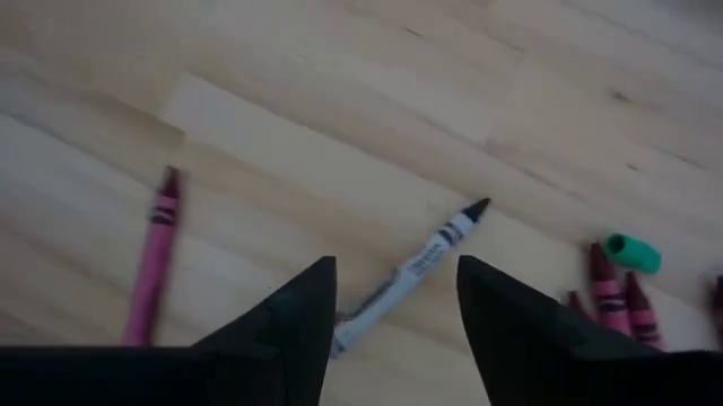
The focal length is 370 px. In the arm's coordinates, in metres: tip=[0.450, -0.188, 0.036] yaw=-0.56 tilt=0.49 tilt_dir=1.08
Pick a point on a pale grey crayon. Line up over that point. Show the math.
Pale grey crayon: at (409, 274)
Spot straight below the gripper: (395, 263)
Error right in the image: about 0.005 m
Error up in the image: about -0.004 m
Image right, in the arm's axes = (cos(yaw), sin(yaw)) = (cos(-0.56), sin(-0.56)) = (0.847, -0.531)
Image up, in the arm's axes = (-sin(yaw), cos(yaw)) = (0.531, 0.847)
Move = error right * image right + error up * image up = 0.005 * (0.847, -0.531) + (-0.004) * (0.531, 0.847) = (0.002, -0.006) m
Target = tip + move = (0.450, -0.188) + (0.002, -0.006) = (0.452, -0.194) m
Distance to move = sqrt(0.002^2 + (-0.006)^2) = 0.006 m
Lined up to begin with (within 0.02 m)? 0.006 < 0.02, so yes
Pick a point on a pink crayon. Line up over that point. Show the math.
Pink crayon: at (151, 262)
Spot straight below the gripper: (395, 263)
Error right in the image: about -0.096 m
Error up in the image: about 0.001 m
Image right, in the arm's axes = (cos(yaw), sin(yaw)) = (cos(-0.56), sin(-0.56)) = (0.847, -0.531)
Image up, in the arm's axes = (-sin(yaw), cos(yaw)) = (0.531, 0.847)
Move = error right * image right + error up * image up = -0.096 * (0.847, -0.531) + 0.001 * (0.531, 0.847) = (-0.081, 0.052) m
Target = tip + move = (0.450, -0.188) + (-0.081, 0.052) = (0.369, -0.136) m
Distance to move = sqrt((-0.081)^2 + 0.052^2) = 0.096 m
Lined up to begin with (within 0.02 m)? 0.096 >= 0.02, so no
